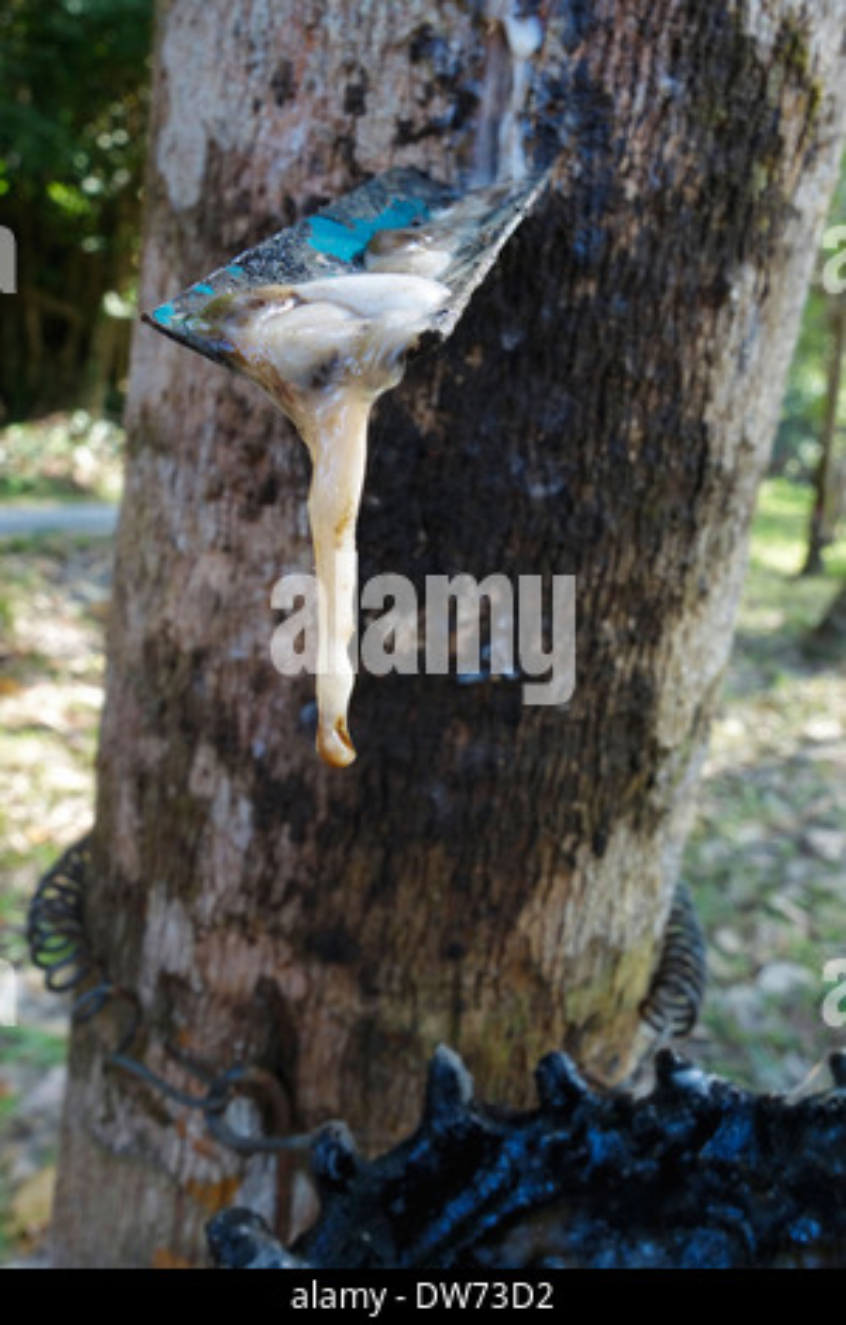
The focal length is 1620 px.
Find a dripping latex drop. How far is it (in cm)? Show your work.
Location: (334, 418)
Endpoints: (328, 762), (339, 277)
Apparent size = sqrt((339 - 328)^2 + (762 - 277)^2) = 485 px
Physical size: about 8.5 cm
Distance from the camera = focal length * physical size / apparent size = 1620 * 8.5 / 485 = 28.4 cm
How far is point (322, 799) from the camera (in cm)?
37.8
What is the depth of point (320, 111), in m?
0.34
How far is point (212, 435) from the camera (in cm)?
36.7
